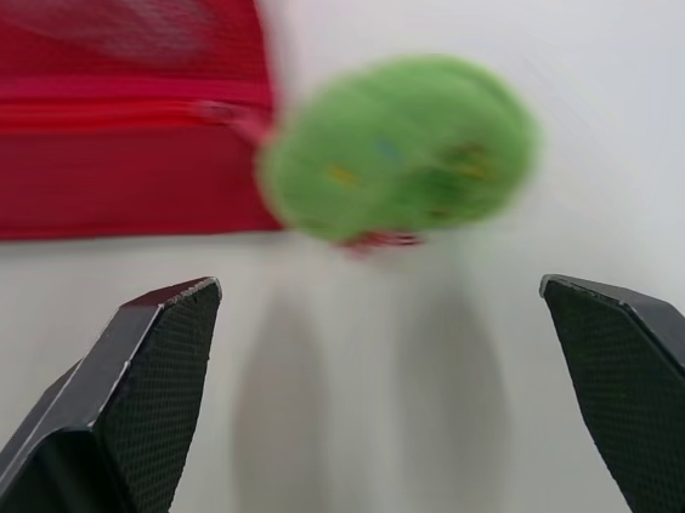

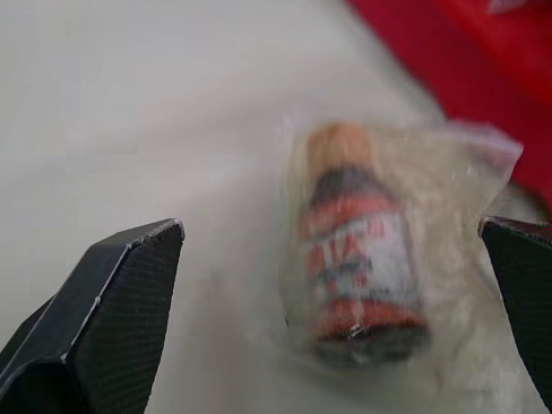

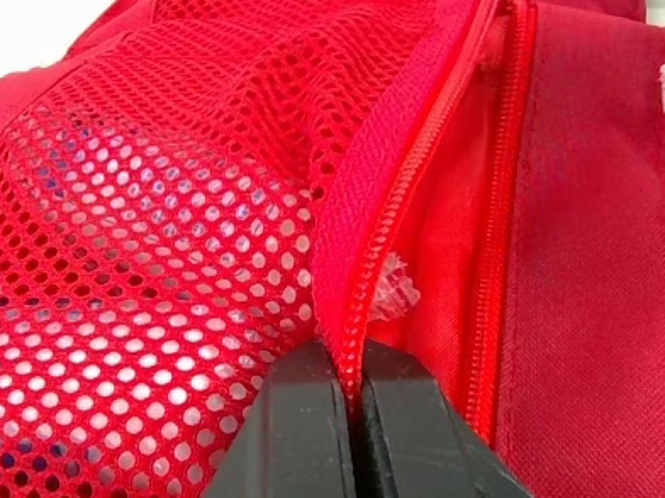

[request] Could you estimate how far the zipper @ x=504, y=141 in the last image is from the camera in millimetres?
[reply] Close to 144 millimetres.
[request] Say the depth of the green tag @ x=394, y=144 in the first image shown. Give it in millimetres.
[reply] 106 millimetres or so.
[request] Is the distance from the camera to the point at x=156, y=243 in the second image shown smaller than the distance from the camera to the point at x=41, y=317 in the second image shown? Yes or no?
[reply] No.
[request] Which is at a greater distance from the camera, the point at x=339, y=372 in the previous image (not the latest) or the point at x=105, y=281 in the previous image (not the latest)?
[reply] I'd go with the point at x=339, y=372 in the previous image (not the latest).
